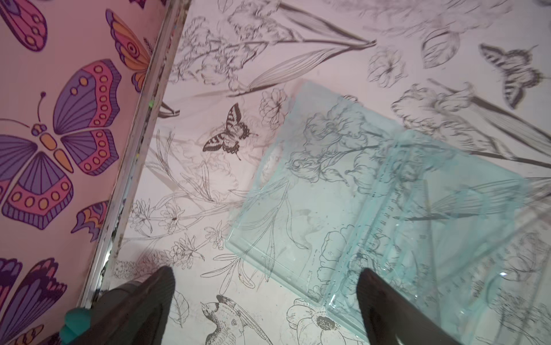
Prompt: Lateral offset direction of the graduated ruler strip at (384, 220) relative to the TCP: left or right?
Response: My answer: right.

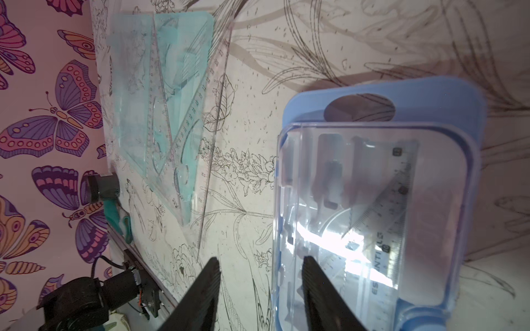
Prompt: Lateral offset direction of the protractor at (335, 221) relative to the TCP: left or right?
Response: My answer: right.

